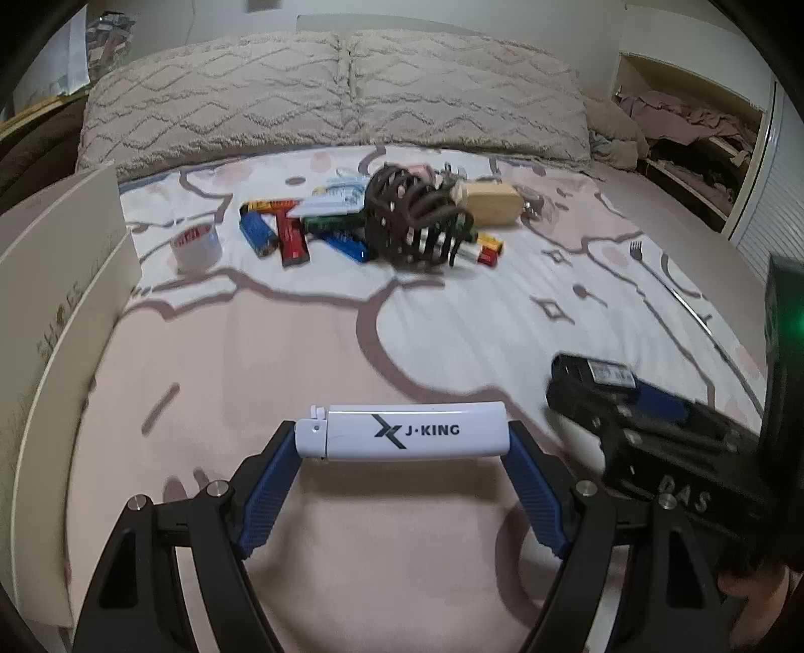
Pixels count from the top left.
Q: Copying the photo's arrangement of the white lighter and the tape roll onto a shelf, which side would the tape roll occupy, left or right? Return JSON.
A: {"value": "left"}
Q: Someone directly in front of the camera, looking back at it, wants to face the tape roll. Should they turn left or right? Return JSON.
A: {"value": "right"}
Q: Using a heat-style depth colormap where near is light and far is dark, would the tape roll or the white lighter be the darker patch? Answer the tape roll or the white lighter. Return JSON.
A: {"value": "the tape roll"}
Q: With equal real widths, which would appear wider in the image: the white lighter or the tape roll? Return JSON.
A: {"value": "the white lighter"}
